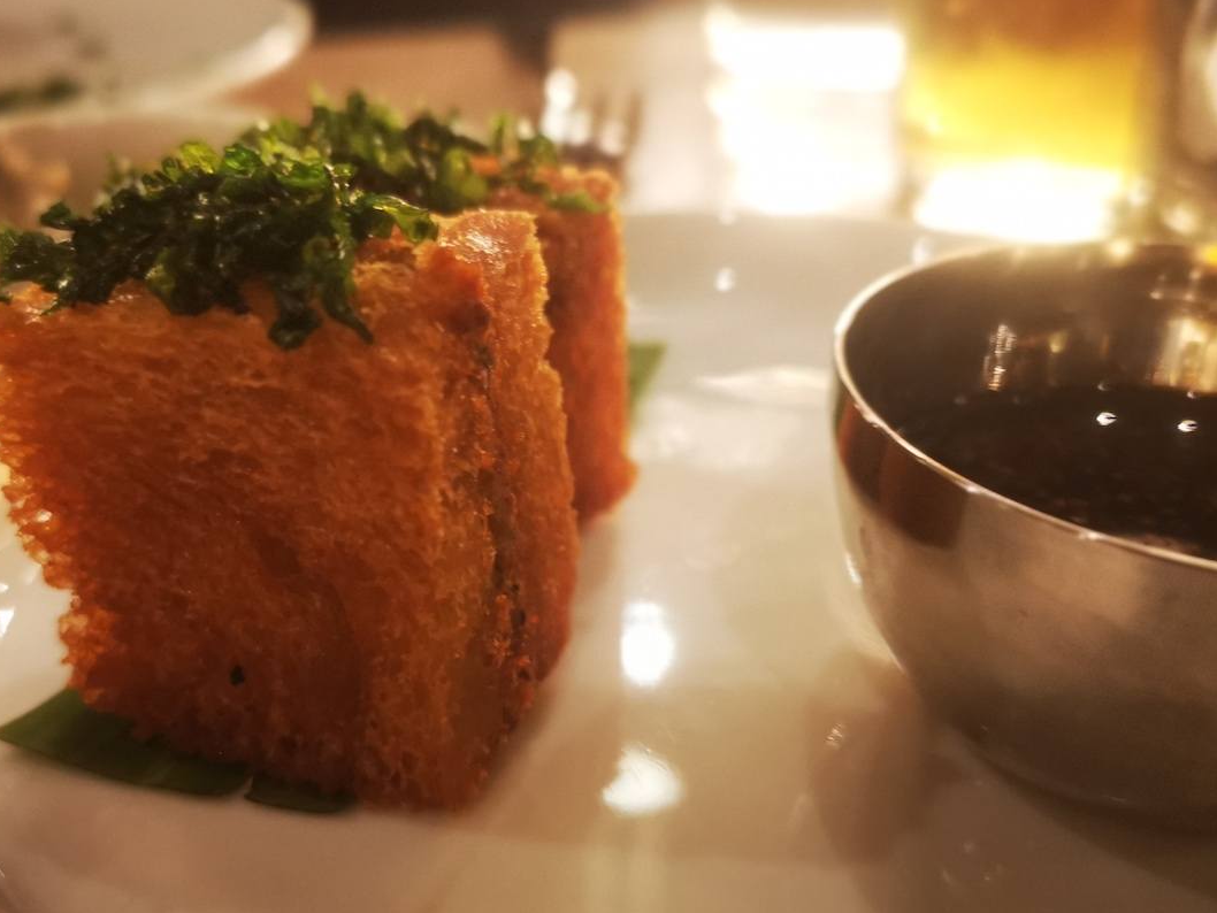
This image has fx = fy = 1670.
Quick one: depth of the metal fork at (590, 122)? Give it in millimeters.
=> ~317mm
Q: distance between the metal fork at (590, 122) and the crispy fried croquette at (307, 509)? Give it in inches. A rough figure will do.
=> ~7in
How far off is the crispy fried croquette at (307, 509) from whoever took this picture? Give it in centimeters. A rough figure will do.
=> ~17cm
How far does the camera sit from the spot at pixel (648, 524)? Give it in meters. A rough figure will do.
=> ~0.21m
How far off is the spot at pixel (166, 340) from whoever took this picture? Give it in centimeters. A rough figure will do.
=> ~16cm
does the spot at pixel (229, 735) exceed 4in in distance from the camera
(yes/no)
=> yes
